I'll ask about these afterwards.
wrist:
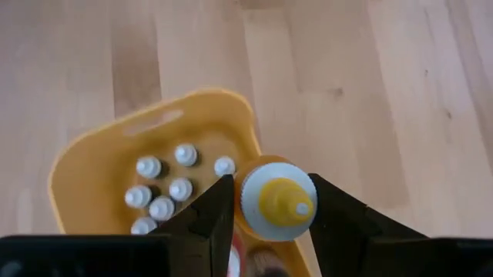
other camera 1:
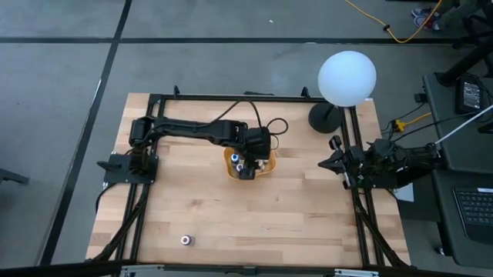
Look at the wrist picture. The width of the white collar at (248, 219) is 26 millimeters.
